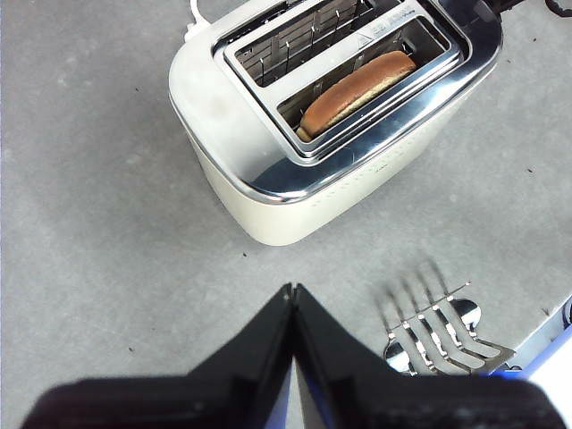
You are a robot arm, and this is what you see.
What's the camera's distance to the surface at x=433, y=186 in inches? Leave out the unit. 18.7
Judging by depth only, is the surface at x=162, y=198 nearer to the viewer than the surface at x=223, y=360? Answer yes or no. No.
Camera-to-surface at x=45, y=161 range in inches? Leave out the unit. 18.2
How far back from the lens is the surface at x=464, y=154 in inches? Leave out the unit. 19.2
